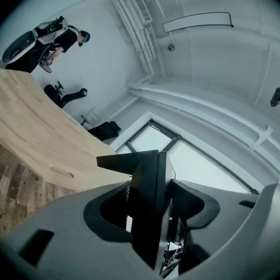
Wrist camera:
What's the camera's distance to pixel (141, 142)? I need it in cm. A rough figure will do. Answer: Roughly 200 centimeters from the viewpoint.
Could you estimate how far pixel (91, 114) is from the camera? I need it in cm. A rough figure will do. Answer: It's 218 centimeters away.
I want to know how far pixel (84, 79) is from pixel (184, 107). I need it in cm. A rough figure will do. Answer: I get 237 centimeters.
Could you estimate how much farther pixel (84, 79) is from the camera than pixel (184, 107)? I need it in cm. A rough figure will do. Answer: Roughly 45 centimeters.
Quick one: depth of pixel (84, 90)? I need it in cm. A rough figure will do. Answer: Roughly 164 centimeters from the viewpoint.
